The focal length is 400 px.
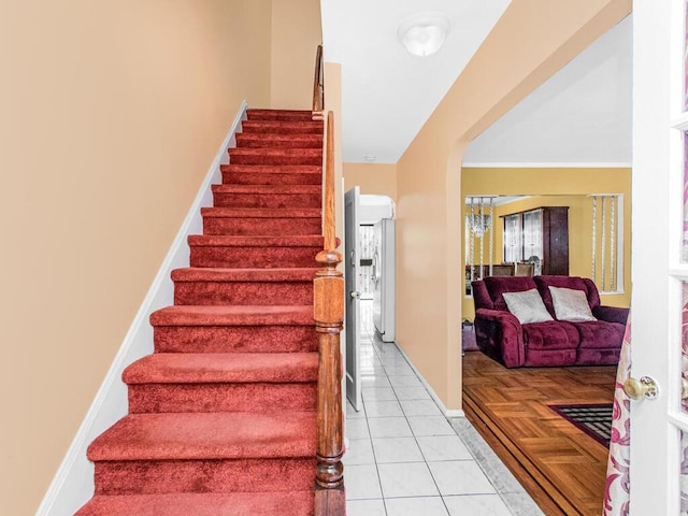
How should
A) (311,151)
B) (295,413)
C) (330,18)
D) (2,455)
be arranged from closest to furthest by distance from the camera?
1. (2,455)
2. (295,413)
3. (330,18)
4. (311,151)

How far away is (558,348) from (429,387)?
5.79ft

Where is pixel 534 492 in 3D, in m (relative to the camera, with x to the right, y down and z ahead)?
(1.07, 1.31, 2.22)

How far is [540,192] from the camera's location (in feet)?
19.1

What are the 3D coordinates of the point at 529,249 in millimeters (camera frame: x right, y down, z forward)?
(3178, -138, 6801)

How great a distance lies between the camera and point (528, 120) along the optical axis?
13.0 ft

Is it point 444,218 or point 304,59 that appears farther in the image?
point 304,59

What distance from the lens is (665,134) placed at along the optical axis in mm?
866

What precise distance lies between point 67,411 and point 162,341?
64cm

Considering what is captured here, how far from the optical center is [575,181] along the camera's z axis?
5.86m

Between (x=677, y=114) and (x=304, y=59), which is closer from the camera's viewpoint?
(x=677, y=114)

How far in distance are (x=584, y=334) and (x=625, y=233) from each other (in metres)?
2.37

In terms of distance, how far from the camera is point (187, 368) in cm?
177

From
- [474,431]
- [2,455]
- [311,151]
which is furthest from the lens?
[311,151]

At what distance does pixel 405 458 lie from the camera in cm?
262

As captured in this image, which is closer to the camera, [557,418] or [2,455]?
[2,455]

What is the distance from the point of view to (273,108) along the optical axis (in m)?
5.84

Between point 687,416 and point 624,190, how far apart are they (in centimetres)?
628

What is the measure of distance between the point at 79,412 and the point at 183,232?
129 centimetres

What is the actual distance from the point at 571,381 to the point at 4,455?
453 centimetres

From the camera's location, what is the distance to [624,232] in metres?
5.94

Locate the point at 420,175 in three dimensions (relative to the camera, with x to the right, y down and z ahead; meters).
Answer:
(0.84, -0.90, 4.33)

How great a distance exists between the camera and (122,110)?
70.8 inches
